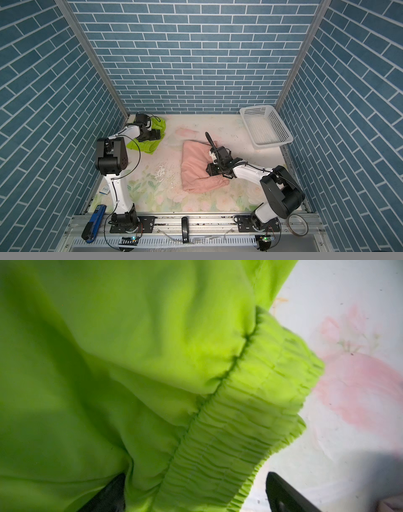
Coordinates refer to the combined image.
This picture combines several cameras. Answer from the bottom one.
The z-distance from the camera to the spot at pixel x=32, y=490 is 0.086 meters.
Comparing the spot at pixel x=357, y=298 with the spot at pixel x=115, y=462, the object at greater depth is the spot at pixel x=357, y=298.
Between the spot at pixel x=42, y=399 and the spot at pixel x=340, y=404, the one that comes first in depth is the spot at pixel x=42, y=399.
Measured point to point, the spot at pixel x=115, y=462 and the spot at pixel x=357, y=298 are 0.269 meters apart.
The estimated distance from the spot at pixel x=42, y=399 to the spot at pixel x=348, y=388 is 0.264 meters.
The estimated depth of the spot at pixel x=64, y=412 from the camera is 0.090 meters.
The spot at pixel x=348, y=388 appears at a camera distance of 0.151 meters.
